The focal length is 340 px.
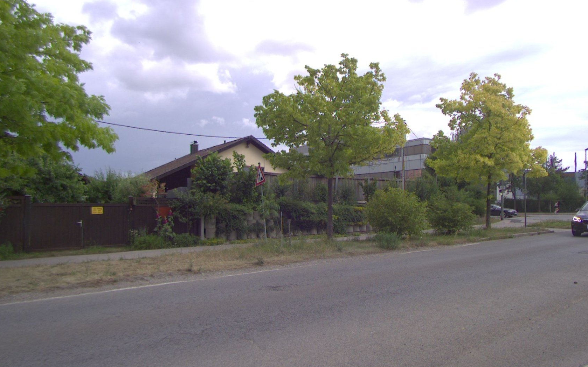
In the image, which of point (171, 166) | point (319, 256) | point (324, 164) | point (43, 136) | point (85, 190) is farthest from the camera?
point (171, 166)

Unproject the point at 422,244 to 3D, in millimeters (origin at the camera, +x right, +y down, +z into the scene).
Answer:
(4186, 1914, 11119)

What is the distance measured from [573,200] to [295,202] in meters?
48.4

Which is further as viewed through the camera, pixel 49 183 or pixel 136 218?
pixel 49 183

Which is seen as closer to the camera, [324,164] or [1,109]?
[1,109]

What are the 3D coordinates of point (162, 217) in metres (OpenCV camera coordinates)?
(-5.27, 1.31, 13.91)

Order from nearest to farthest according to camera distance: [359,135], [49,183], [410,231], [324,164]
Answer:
[359,135] → [324,164] → [410,231] → [49,183]

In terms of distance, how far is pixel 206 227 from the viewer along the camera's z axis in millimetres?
14779

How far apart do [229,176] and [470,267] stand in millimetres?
11872

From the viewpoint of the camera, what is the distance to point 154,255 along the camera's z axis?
1006 centimetres

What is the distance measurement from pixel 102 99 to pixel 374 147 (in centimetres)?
795

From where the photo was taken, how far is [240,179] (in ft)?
54.6

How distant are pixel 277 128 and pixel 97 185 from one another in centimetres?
1858

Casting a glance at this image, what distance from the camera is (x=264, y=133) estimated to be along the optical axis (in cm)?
1338

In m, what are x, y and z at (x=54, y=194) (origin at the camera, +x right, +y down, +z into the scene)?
(-15.69, 0.71, 22.91)

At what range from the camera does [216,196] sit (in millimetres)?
14843

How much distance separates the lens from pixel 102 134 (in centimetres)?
894

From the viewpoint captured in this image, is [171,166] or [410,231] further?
[171,166]

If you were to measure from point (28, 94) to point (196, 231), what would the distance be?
904cm

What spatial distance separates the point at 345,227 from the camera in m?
18.7

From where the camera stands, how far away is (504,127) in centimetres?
1487

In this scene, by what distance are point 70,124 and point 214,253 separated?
14.9 ft

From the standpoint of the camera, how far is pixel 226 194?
53.5 ft
